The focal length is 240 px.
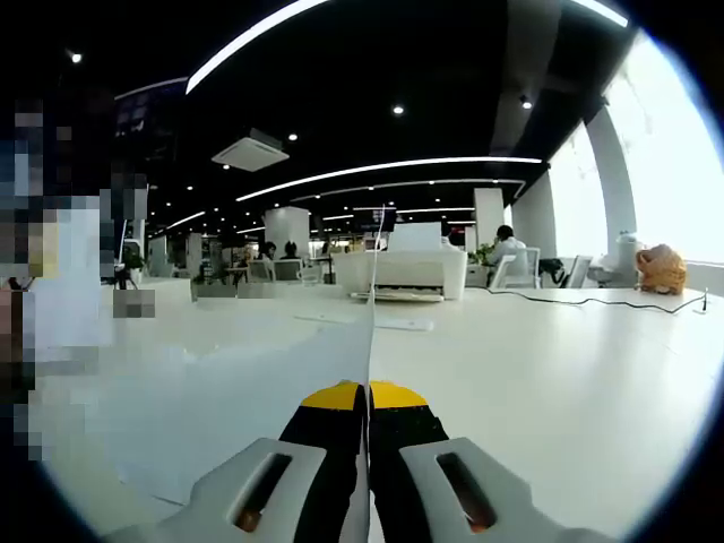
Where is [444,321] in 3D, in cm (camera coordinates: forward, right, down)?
(45.2, 16.4, 9.4)

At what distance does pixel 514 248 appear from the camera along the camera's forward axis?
7.384 ft

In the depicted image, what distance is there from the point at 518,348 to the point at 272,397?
31.6cm

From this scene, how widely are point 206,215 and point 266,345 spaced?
20.412ft

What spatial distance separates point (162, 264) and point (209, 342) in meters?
3.603

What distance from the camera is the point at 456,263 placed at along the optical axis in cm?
65.3

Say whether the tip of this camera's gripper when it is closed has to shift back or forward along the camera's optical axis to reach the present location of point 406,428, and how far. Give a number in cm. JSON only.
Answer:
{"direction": "back", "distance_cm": 6.2}

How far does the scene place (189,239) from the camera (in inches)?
191.09

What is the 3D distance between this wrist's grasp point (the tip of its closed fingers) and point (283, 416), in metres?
0.106

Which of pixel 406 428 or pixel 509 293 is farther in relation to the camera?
pixel 509 293

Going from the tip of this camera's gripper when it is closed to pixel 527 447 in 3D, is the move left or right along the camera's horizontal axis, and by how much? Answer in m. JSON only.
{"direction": "right", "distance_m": 0.102}

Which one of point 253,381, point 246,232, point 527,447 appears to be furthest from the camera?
point 246,232

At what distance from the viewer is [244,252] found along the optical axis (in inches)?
202.96

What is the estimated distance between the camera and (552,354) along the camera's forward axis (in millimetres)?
231

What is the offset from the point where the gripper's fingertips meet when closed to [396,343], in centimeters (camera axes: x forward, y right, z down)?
(22.1, 4.1, 4.8)

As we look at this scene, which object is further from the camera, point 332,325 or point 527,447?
point 332,325

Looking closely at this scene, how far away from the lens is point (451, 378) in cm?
22.5

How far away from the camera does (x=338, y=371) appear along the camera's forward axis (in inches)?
10.08

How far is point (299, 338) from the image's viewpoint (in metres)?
0.374

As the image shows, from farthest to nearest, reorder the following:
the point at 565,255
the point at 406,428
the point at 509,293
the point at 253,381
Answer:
the point at 565,255, the point at 509,293, the point at 253,381, the point at 406,428

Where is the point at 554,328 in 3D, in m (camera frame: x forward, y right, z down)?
(0.323, 0.353, 0.098)

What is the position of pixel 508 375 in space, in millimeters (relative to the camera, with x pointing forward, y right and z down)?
(210, 161, 110)

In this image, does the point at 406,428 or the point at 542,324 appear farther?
the point at 542,324

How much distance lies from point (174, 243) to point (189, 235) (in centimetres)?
50.5

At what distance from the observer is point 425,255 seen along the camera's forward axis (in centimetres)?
68.8

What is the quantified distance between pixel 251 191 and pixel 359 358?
5.474 m

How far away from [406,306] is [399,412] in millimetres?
565
